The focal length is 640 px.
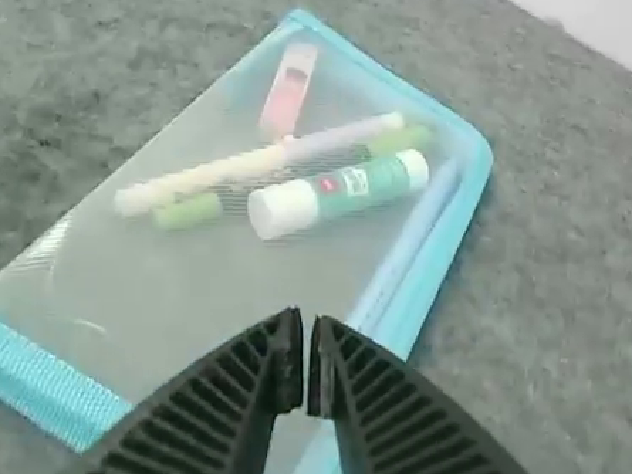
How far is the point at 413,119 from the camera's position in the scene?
33.2 centimetres

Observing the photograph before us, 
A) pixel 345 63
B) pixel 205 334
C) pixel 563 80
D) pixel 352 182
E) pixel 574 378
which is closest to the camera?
pixel 205 334

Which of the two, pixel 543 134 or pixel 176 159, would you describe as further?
pixel 543 134

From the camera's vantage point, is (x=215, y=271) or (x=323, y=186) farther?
(x=323, y=186)

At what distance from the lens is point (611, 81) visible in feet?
1.35

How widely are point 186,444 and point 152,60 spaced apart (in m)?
0.25

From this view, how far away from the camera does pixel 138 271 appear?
241 mm

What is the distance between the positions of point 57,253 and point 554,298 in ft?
0.68

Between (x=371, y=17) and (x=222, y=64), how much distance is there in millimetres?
110

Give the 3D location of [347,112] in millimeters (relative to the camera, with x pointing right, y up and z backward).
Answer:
(16, 63, -322)

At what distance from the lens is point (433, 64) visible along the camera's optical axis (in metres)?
0.37

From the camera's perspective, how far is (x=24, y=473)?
195 millimetres

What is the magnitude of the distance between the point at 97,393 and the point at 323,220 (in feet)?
0.38

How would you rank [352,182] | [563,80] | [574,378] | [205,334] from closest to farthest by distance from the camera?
1. [205,334]
2. [574,378]
3. [352,182]
4. [563,80]

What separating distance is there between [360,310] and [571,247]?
12.5cm

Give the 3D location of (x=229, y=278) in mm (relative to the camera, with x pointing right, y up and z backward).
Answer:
(-33, -16, -249)

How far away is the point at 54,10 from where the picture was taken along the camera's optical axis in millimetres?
309

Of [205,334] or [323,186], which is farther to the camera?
[323,186]

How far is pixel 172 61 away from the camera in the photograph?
311mm

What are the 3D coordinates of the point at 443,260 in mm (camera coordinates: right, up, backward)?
(56, -10, -277)

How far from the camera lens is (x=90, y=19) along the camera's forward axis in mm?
313

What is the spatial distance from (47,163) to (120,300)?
0.07 m

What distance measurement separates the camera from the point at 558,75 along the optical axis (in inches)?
15.73
